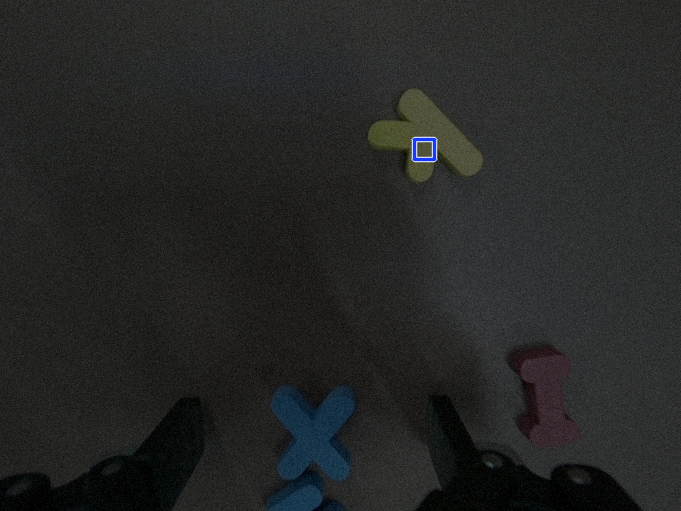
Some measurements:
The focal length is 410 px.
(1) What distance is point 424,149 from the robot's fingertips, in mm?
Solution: 106
